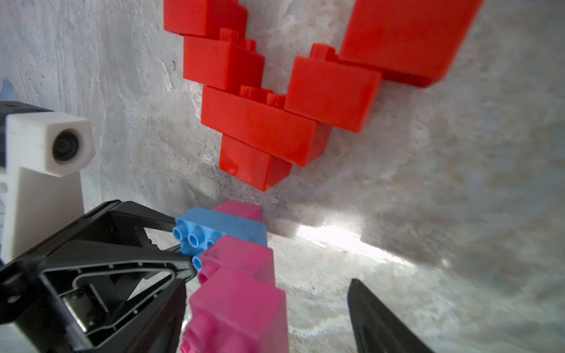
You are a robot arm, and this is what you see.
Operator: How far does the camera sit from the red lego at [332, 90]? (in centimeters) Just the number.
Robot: 7.3
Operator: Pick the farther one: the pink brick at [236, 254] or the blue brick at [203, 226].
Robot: blue brick
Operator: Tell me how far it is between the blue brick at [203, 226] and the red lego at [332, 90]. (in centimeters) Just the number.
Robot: 10.2
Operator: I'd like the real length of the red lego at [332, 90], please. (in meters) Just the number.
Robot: 0.032
